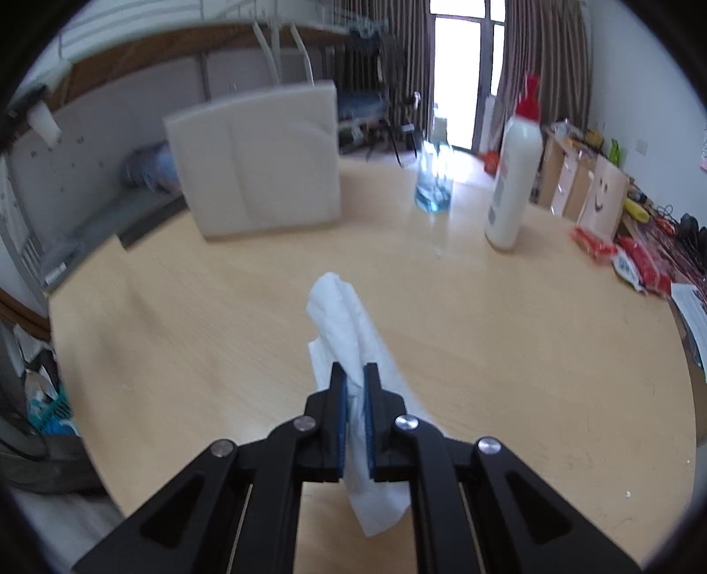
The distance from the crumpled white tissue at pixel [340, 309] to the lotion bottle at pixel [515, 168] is 8.3 inches.
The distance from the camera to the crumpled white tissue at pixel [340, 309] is 5.1 inches.
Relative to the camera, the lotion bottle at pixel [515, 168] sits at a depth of 7.7 inches.
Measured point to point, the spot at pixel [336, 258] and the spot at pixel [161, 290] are 7.2 inches apart.
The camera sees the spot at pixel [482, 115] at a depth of 98.9 inches.
